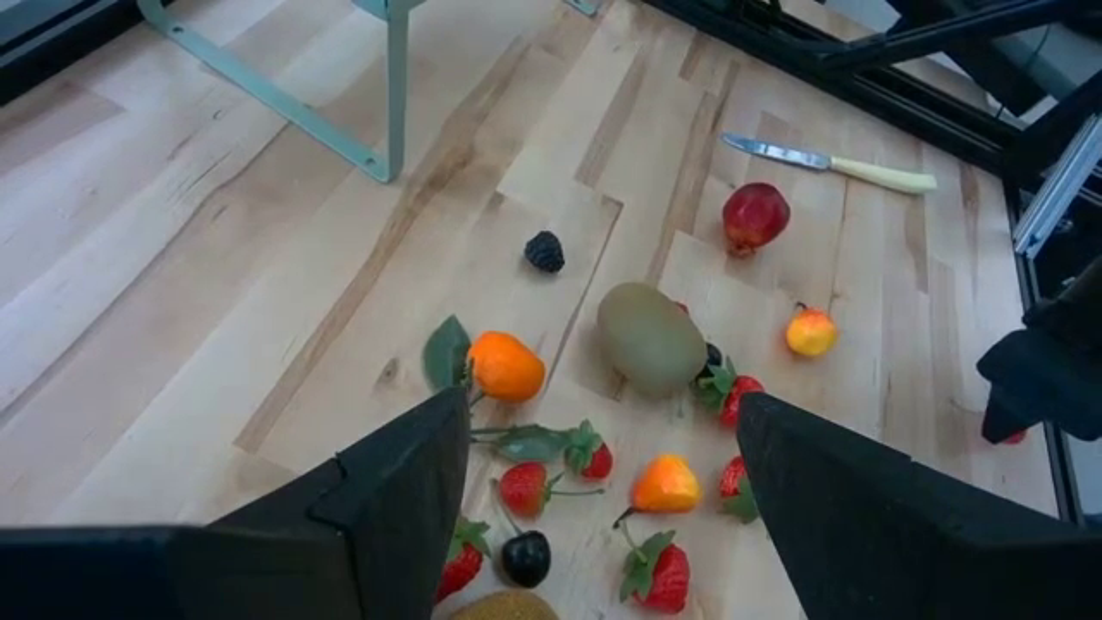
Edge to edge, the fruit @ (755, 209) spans 4.7 centimeters.
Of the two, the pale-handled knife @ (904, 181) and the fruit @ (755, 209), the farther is the pale-handled knife.
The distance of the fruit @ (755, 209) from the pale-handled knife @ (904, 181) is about 21.7 centimeters.
